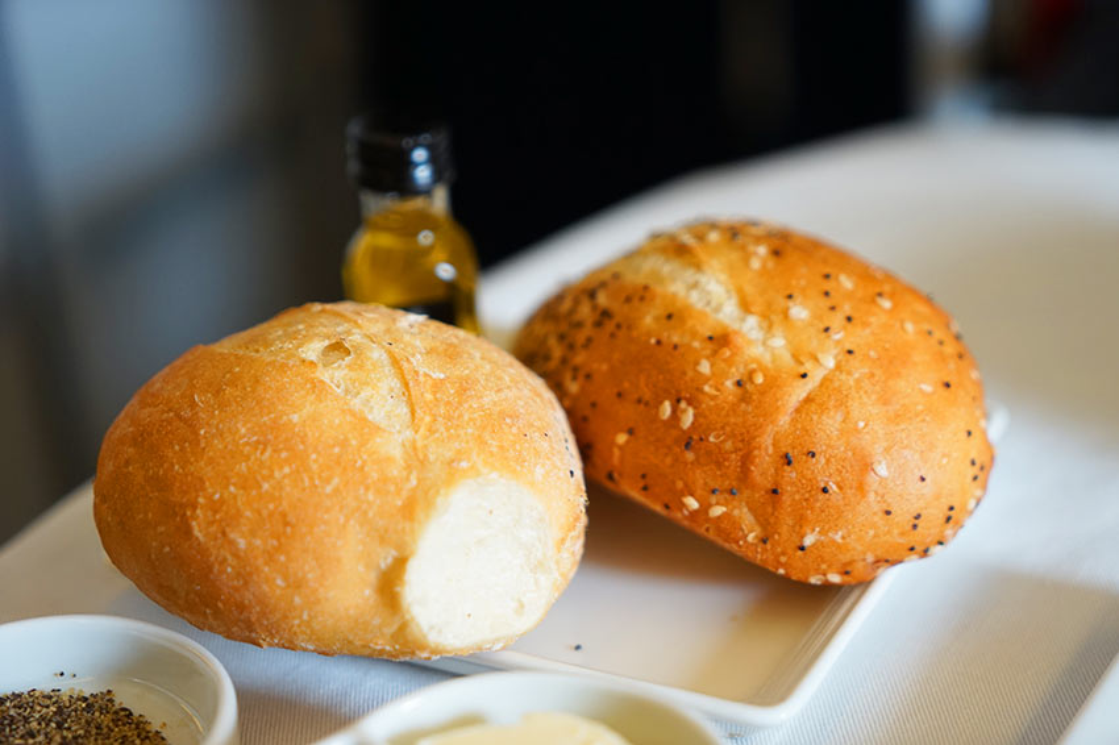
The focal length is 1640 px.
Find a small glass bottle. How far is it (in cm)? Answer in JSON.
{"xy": [408, 225], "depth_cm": 35.2}
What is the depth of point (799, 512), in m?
0.30
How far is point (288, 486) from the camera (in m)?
0.27
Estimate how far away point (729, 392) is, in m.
0.30
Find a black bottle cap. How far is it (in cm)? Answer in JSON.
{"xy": [398, 154], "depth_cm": 33.7}
